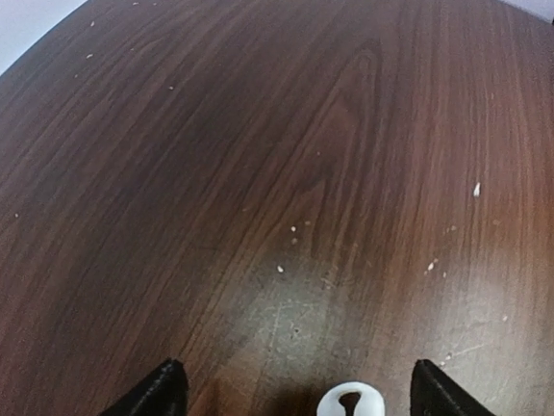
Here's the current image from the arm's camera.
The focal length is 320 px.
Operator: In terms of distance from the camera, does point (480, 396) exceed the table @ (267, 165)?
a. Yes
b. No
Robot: b
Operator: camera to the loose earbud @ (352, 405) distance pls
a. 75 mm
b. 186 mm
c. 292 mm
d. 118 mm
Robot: d
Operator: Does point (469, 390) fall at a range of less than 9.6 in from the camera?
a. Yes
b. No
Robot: a
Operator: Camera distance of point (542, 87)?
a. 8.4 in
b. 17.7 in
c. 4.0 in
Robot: a
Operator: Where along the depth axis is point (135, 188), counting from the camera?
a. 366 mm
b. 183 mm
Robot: b
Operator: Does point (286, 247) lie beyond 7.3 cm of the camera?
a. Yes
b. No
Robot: a
